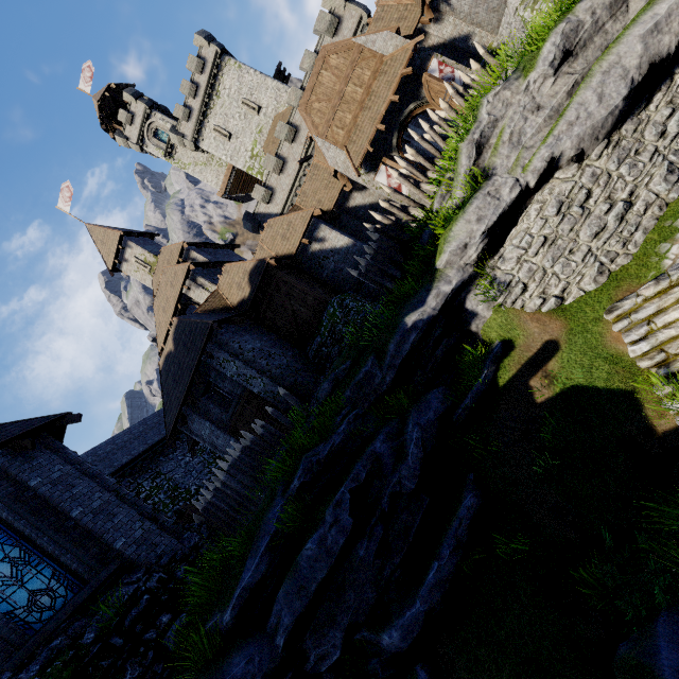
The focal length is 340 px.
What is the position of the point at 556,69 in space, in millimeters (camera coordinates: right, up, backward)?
(5582, 6947, -8734)

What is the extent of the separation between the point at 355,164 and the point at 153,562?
703 inches

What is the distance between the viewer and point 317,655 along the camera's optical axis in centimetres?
648

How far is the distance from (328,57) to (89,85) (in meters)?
50.9

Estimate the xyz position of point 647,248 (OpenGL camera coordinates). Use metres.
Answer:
(7.52, 2.21, -8.28)

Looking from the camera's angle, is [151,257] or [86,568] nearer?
[86,568]

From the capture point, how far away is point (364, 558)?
6.80 metres

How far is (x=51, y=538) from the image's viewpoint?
8617mm

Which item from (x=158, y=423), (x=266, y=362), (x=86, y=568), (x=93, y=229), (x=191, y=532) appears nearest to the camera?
(x=86, y=568)

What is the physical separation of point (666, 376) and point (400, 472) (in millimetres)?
5789

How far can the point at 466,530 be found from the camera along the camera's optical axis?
745 centimetres

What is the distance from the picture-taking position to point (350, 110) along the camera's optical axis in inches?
685

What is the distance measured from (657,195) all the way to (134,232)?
34827 mm

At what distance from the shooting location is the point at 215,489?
424 inches

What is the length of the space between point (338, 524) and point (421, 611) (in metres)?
2.27

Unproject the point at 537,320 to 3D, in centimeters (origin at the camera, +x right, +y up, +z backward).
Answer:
(541, 51, -928)

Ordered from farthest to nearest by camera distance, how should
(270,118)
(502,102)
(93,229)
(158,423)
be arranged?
1. (270,118)
2. (93,229)
3. (158,423)
4. (502,102)

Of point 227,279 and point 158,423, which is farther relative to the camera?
point 158,423

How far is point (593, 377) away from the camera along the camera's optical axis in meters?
7.95

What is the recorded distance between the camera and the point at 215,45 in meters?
36.8

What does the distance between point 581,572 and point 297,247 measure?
57.5 ft

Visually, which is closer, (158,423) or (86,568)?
(86,568)

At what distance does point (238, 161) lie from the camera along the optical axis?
39.8 m
